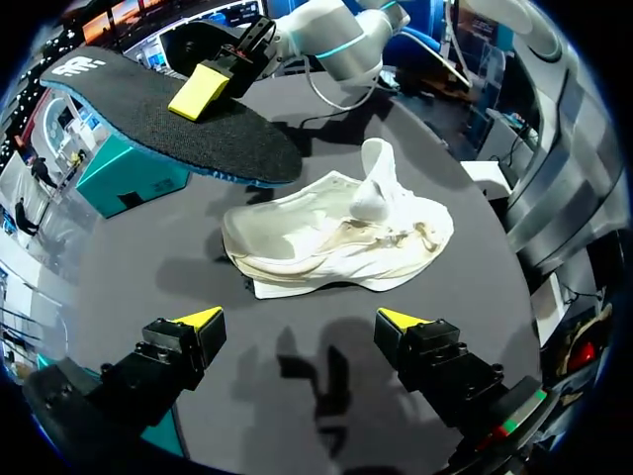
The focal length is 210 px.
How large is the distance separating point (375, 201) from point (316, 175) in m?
0.223

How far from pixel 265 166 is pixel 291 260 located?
0.100 m

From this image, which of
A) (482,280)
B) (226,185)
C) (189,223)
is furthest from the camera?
(226,185)

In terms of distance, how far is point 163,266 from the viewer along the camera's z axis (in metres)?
0.288

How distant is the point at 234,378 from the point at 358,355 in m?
0.155

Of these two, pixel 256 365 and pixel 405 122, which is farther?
pixel 405 122

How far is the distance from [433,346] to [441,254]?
254mm

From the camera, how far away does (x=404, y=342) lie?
7.5cm

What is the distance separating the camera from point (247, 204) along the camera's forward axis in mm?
337

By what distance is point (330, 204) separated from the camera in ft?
0.737

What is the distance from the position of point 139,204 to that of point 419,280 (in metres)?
0.577

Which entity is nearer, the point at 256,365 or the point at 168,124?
the point at 168,124

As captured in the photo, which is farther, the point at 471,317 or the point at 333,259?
the point at 471,317

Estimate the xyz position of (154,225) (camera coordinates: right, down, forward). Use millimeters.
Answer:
(-309, -23, 334)

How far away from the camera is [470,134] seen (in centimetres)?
177.3

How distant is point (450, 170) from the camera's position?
355mm

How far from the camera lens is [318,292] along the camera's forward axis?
0.257 metres

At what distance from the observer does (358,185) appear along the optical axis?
0.202 meters

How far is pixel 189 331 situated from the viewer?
0.065m

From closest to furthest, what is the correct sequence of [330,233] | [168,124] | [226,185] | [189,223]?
1. [168,124]
2. [330,233]
3. [189,223]
4. [226,185]

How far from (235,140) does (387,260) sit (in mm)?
187

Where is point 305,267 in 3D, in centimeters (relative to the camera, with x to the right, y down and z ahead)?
(-0.4, 2.9, 19.4)

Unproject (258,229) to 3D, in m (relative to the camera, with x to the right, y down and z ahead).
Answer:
(-0.051, -0.008, 0.203)
